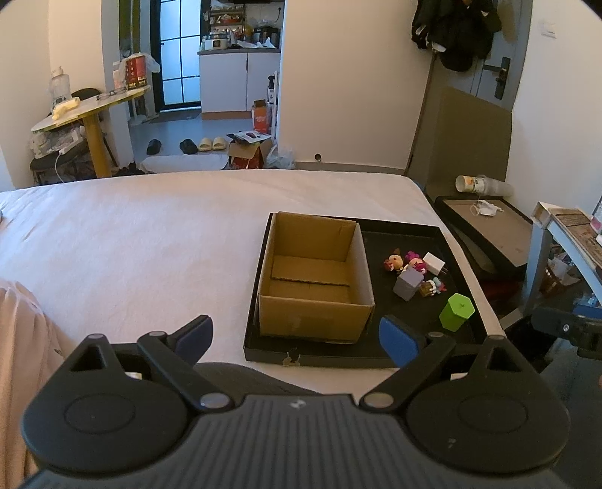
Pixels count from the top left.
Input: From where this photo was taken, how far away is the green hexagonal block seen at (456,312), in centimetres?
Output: Around 41.0 cm
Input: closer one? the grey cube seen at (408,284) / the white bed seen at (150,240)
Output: The grey cube
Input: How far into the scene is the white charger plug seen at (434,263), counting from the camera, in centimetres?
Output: Around 53.9 cm
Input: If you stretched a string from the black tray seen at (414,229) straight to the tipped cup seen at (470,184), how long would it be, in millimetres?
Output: Around 433 mm
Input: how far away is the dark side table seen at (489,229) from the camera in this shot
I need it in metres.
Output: Around 0.718 m
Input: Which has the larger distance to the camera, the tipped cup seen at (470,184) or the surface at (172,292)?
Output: The tipped cup seen at (470,184)
